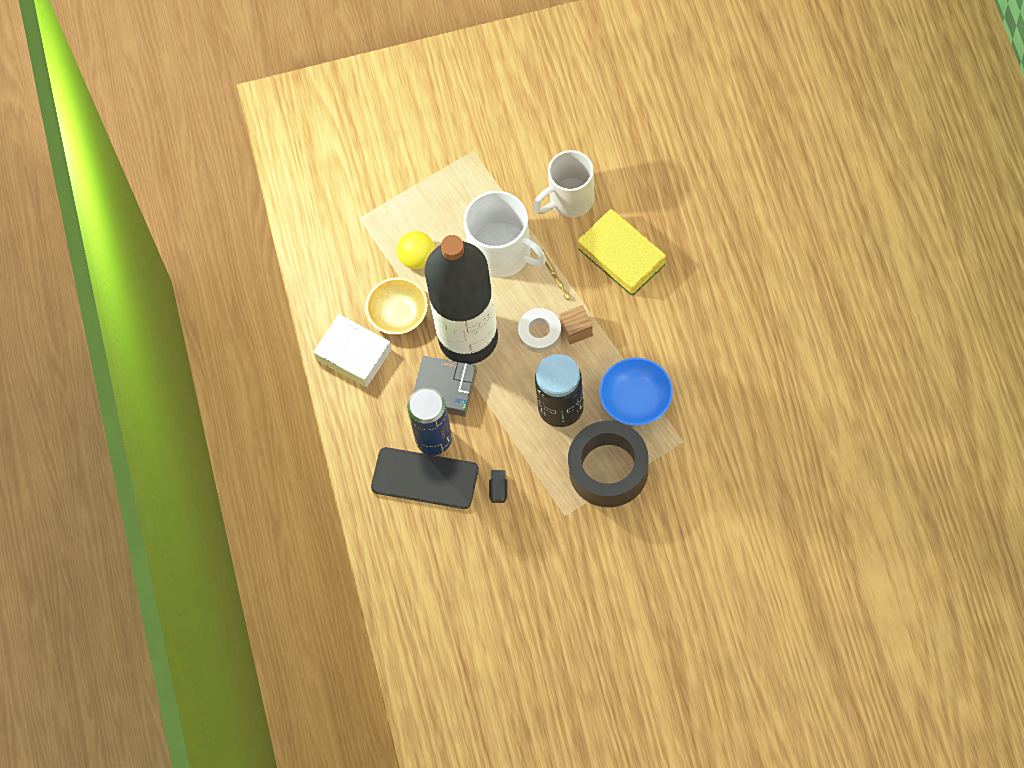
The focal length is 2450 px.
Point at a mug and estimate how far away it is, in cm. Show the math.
Pixel: (568, 185)
Endpoints: (562, 214), (569, 150)
Span in pixels = sqrt((569 - 562)^2 + (214 - 150)^2) = 64 px
True span: about 9.5 cm
Distance from the camera = focal length * true span / span in pixels = 2450 * 9.5 / 64 = 363.7 cm
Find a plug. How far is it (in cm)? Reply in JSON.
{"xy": [498, 486], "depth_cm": 347.1}
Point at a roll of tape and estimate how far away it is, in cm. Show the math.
Pixel: (539, 342)
Endpoints: (539, 308), (539, 352)
Span in pixels = 352 - 308 = 44 px
True span: about 6.7 cm
Distance from the camera = focal length * true span / span in pixels = 2450 * 6.7 / 44 = 373.1 cm
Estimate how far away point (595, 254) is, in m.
3.58
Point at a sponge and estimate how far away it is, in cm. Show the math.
Pixel: (621, 252)
Endpoints: (592, 226), (651, 277)
Span in pixels = sqrt((651 - 592)^2 + (277 - 226)^2) = 78 px
True span: about 11.8 cm
Distance from the camera = focal length * true span / span in pixels = 2450 * 11.8 / 78 = 370.6 cm
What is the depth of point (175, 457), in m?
3.60
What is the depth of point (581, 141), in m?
3.69
